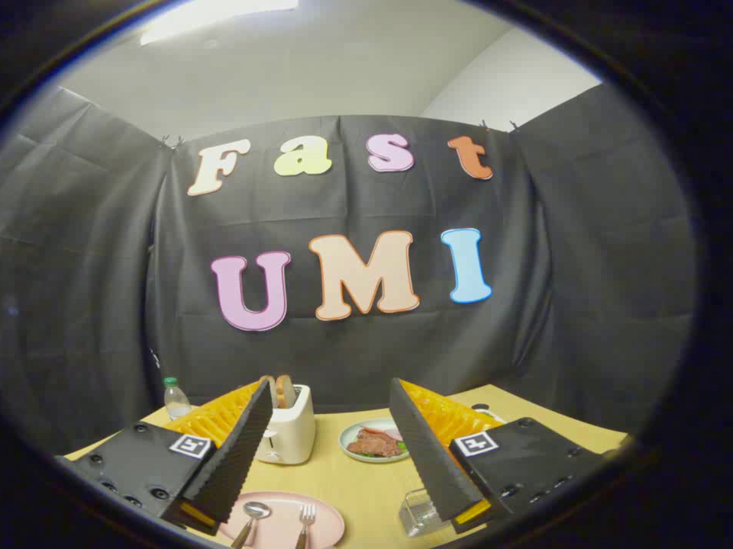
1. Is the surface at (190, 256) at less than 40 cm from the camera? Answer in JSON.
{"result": false}
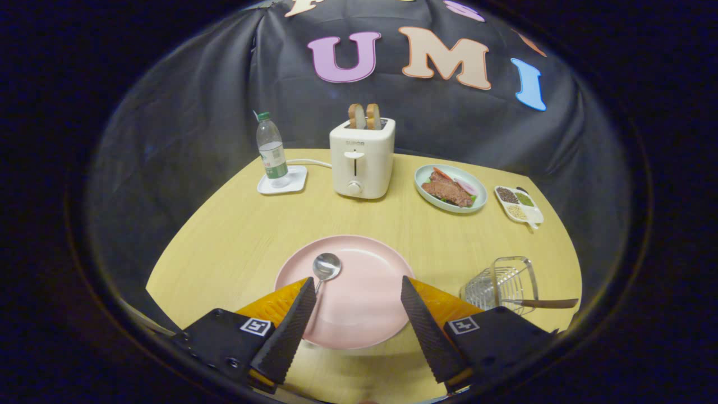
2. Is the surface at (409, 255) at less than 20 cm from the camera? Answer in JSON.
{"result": false}
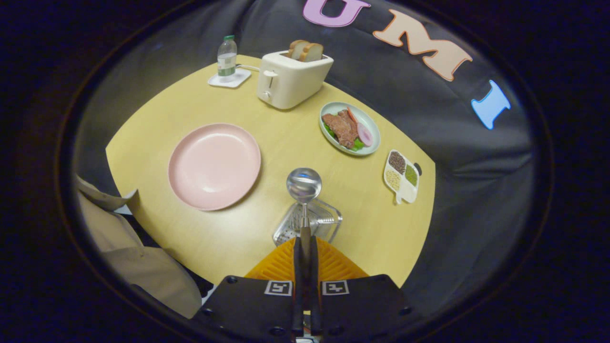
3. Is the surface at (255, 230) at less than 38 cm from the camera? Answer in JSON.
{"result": true}
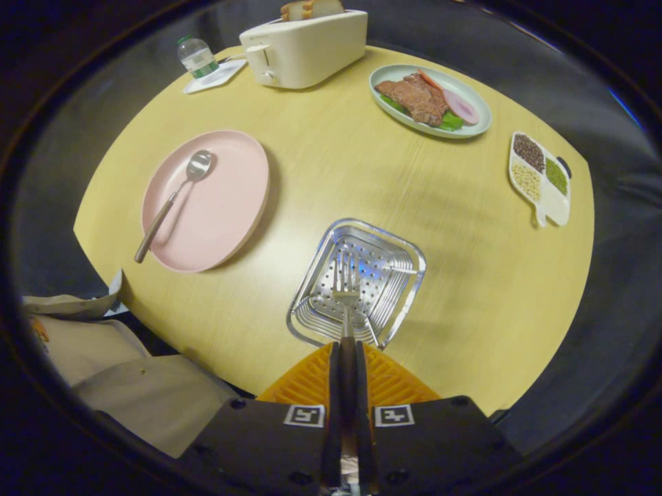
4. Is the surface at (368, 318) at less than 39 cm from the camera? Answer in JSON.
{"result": true}
